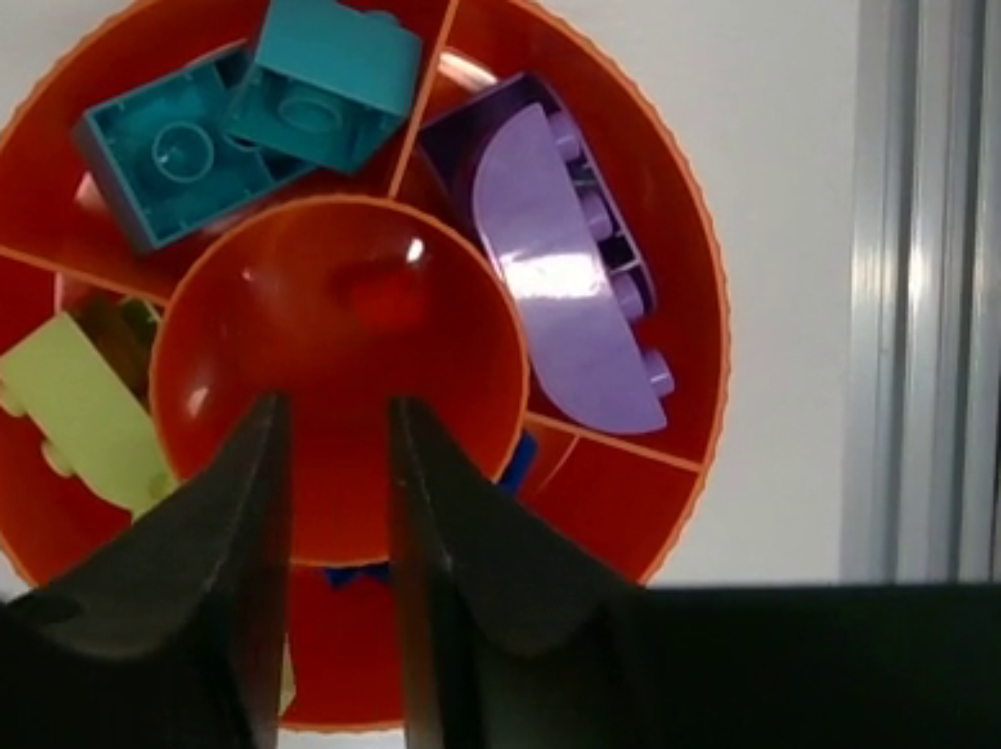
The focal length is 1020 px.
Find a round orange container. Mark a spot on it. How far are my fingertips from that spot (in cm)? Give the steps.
Where the fingertips would meet: pixel (336, 412), depth ≈ 14.9 cm
Round orange container: pixel (351, 279), depth ≈ 18.9 cm
Ahead = object depth − fingertip depth = 18.9 − 14.9 = 4.0 cm
Right of the fingertips ≈ 0.2 cm
Down from the fingertips ≈ -1.9 cm
Distance = √(ahead² + right² + down²) = √(4.0² + 0.2² + (-1.9)²) = 4.4 cm
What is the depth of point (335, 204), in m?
0.163
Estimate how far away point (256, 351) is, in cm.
19.3
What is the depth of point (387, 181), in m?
0.189
